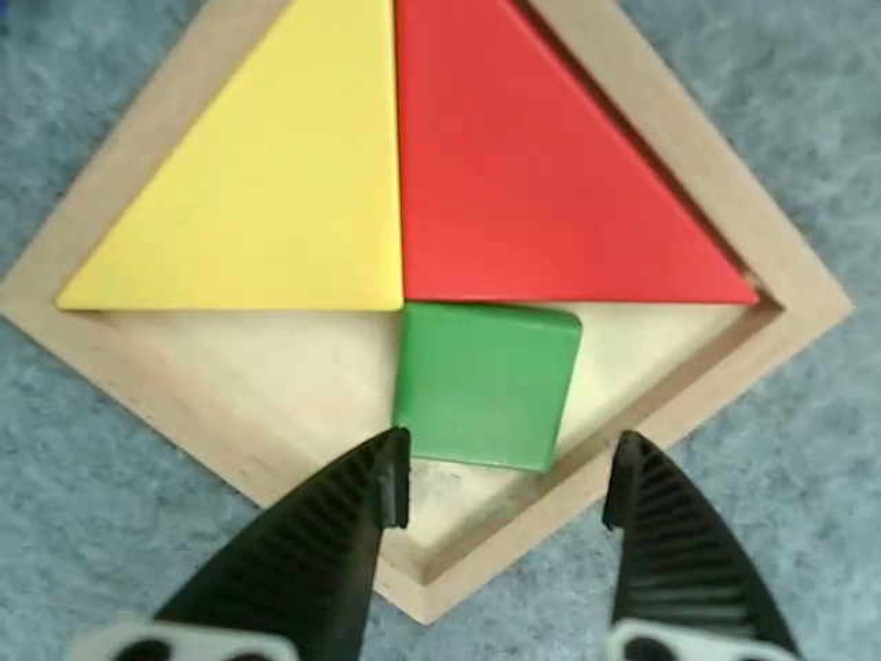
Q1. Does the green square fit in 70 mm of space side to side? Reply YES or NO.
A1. YES

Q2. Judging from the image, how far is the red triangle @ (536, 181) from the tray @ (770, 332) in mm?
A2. The 3D distance between the red triangle and the tray comes to 55 mm.

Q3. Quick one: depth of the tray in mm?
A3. In this image, the depth of the tray is roughly 121 mm.

